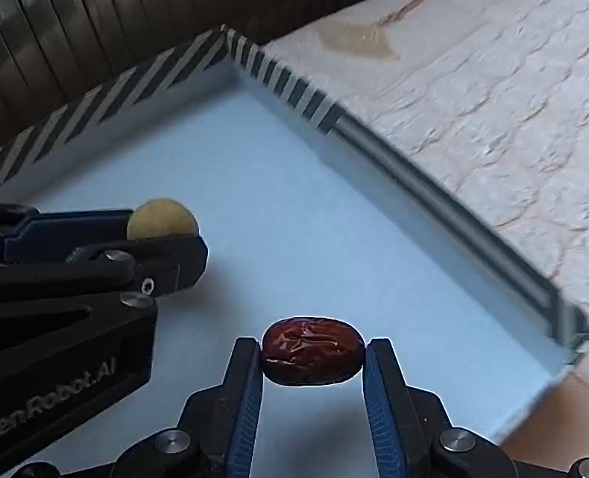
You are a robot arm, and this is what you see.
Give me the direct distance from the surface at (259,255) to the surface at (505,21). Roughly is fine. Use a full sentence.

The surface at (259,255) and the surface at (505,21) are 25cm apart.

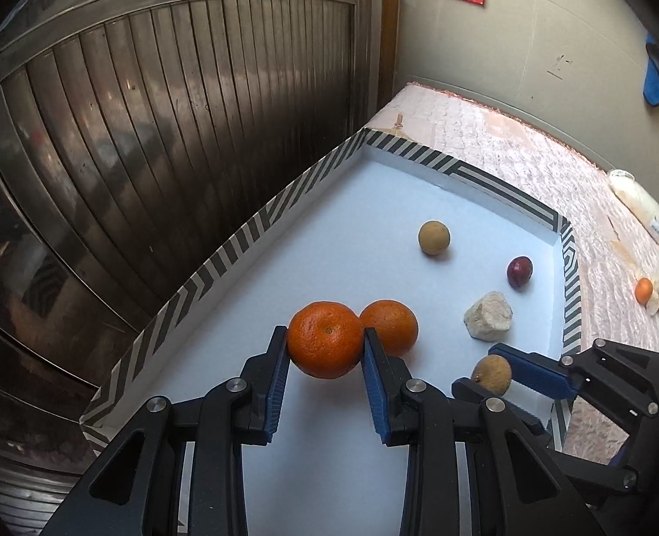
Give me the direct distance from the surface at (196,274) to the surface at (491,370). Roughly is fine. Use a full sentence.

The surface at (196,274) and the surface at (491,370) are 17cm apart.

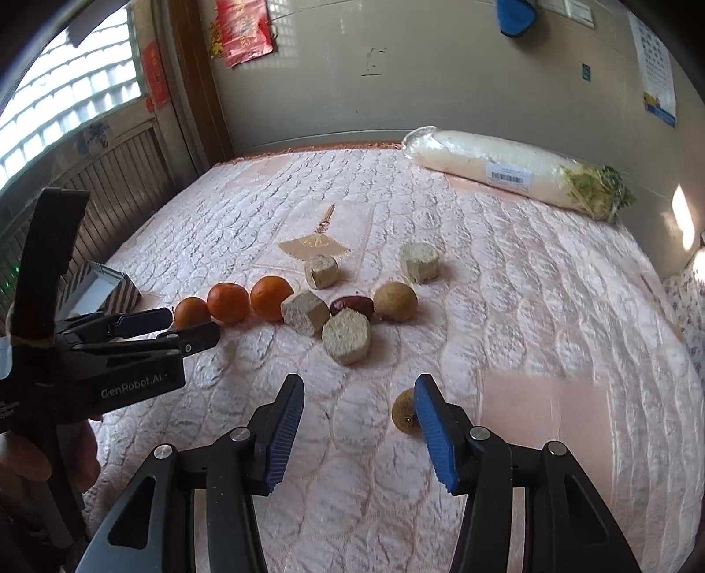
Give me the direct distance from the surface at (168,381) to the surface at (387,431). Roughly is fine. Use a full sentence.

The surface at (168,381) and the surface at (387,431) are 12cm apart.

